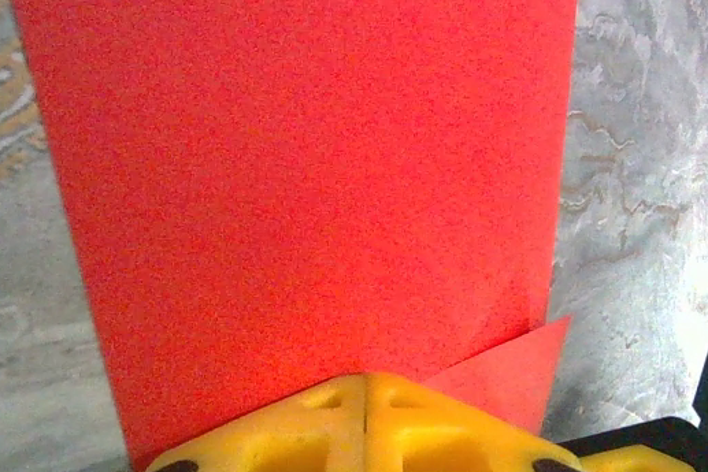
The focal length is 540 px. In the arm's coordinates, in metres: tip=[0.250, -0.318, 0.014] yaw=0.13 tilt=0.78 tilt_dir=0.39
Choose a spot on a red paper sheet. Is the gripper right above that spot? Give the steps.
Red paper sheet: at (301, 75)
Going straight down, the gripper lands at: (354, 401)
Gap right in the image ≈ -0.010 m
Gap up in the image ≈ 0.056 m
Image right, in the arm's axes = (cos(yaw), sin(yaw)) = (cos(0.13), sin(0.13)) = (0.992, 0.130)
Image up, in the arm's axes = (-sin(yaw), cos(yaw)) = (-0.130, 0.992)
Move = gap right × image right + gap up × image up = -0.010 × (0.992, 0.130) + 0.056 × (-0.130, 0.992) = (-0.017, 0.054) m
Goal = tip + move = (0.250, -0.318) + (-0.017, 0.054) = (0.233, -0.264) m
Distance to move = √((-0.017)² + 0.054²) = 0.057 m
Lined up (within 0.02 m)? 0.057 ≥ 0.02, so no
